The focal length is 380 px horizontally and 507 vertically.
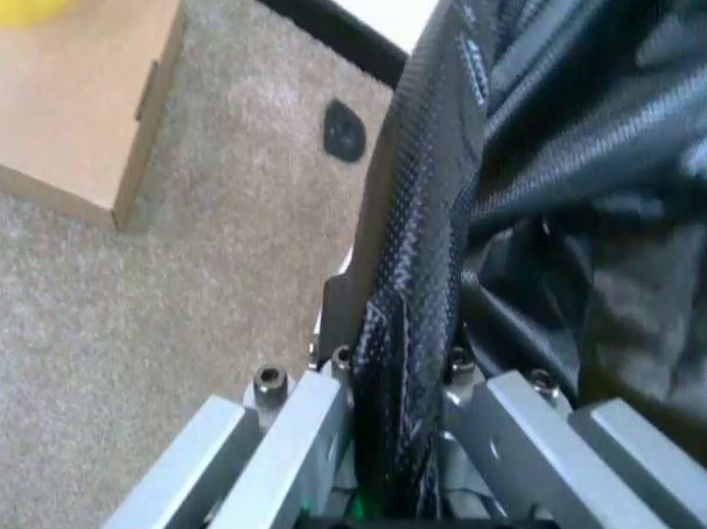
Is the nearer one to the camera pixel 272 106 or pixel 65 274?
pixel 65 274

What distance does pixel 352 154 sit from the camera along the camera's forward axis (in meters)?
0.491

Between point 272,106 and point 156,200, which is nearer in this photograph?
point 156,200

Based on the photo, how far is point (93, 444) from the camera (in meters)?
0.319

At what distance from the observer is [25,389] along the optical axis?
304 mm

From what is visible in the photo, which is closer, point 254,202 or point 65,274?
point 65,274

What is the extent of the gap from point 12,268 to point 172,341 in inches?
5.33

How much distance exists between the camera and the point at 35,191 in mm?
305

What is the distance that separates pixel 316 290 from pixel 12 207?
286 millimetres

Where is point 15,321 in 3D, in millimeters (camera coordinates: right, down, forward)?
(-284, 36, 308)

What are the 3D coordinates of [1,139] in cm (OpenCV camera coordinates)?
(-26.8, -7.2, 28.1)

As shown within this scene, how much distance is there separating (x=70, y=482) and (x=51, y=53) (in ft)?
0.882

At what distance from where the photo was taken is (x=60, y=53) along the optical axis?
1.010ft

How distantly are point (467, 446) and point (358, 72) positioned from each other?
0.478 meters

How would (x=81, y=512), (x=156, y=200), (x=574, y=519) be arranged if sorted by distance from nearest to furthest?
(x=574, y=519), (x=81, y=512), (x=156, y=200)

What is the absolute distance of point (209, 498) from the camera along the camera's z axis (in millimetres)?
70

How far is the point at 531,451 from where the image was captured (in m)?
0.071

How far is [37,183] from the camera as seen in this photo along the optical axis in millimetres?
294

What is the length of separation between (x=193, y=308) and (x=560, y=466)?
367 mm

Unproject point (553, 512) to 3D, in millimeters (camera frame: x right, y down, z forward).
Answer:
(35, 33, 66)

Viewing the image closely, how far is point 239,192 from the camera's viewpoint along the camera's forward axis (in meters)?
0.416

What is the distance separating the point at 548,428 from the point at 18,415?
39.1 centimetres

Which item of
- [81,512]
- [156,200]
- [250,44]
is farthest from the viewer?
[250,44]
